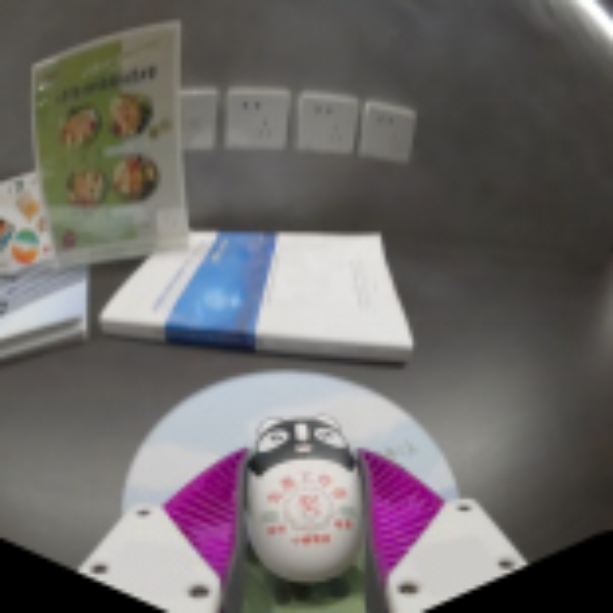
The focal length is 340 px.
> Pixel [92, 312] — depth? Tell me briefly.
Maybe 13.1 in.
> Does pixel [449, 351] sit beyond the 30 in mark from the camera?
nope
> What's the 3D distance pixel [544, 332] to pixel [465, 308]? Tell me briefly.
It comes to 4.9 in.
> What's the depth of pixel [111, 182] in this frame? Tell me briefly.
It's roughly 14.5 in from the lens.
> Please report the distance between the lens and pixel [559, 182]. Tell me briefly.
Somewhere near 23.6 in.
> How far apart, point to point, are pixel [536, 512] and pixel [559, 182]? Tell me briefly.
It comes to 29.7 in.
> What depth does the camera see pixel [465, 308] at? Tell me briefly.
16.3 in or so.
